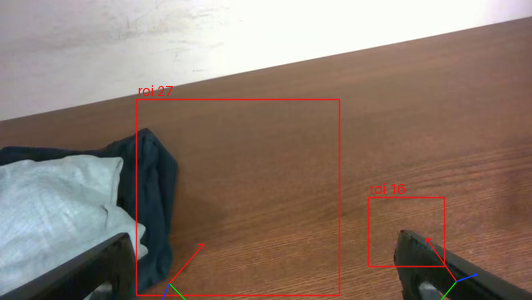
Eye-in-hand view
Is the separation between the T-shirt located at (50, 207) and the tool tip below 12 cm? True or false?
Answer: False.
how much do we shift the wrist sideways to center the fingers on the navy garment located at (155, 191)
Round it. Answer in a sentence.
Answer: It comes to 12 cm left.
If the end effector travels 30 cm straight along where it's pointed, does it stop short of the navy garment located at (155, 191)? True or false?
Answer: False.
